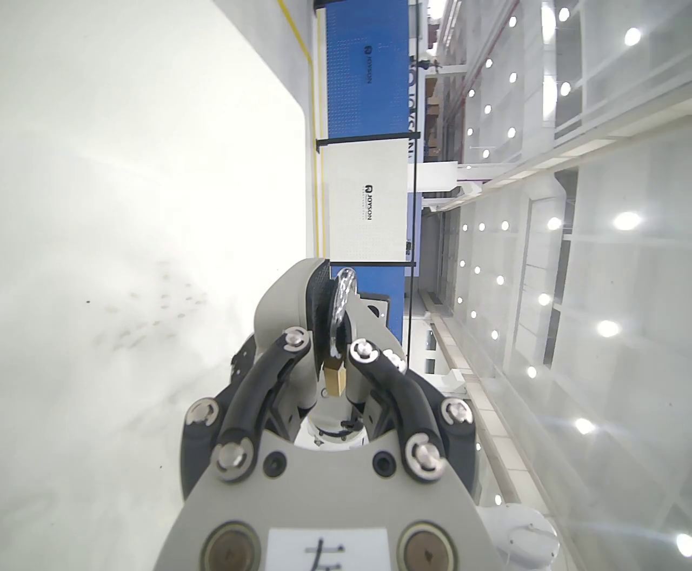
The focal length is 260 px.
For this image, determine the depth of pixel (506, 299). Reply in plain English. Answer: 6.25 meters, roughly.
Which of these is closer to the viewer: pixel (402, 87) or the brass lock at pixel (335, 380)? Reply in plain English. Answer: The brass lock at pixel (335, 380), by the look of it.
Compute the depth of pixel (545, 439) in camera coordinates. Reply in plain English. Answer: Approximately 5.11 meters.
